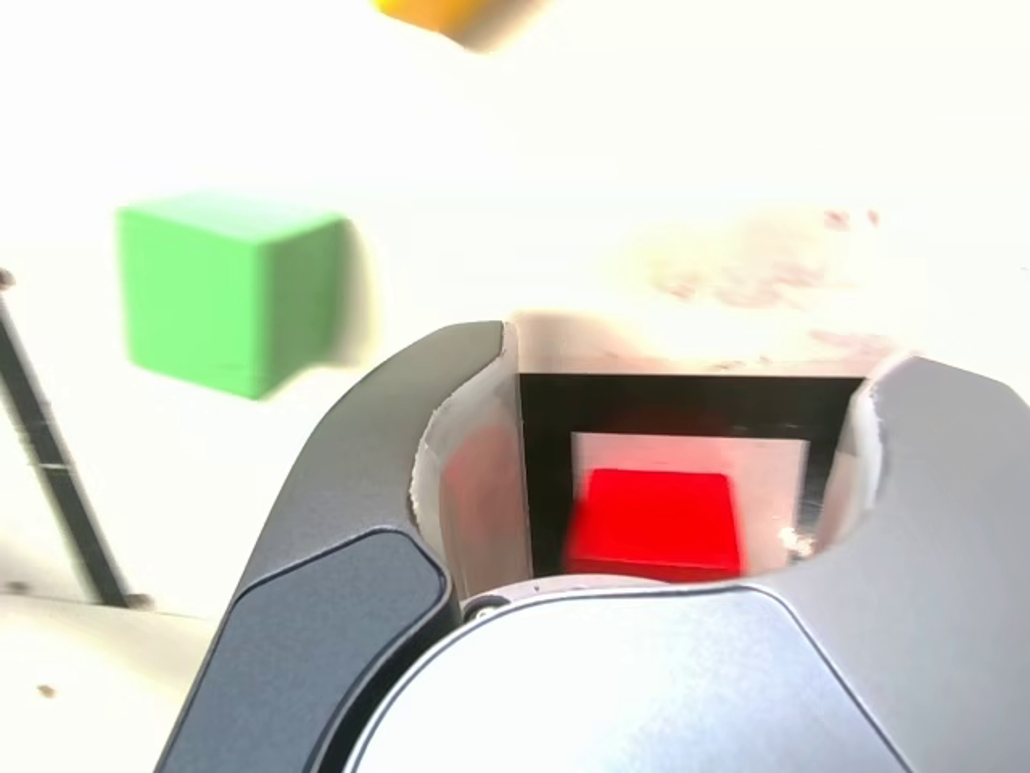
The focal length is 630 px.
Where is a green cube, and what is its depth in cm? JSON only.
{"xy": [230, 277], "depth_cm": 13.8}
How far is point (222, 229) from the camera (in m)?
0.136
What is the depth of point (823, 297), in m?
0.151
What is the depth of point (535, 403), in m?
0.180
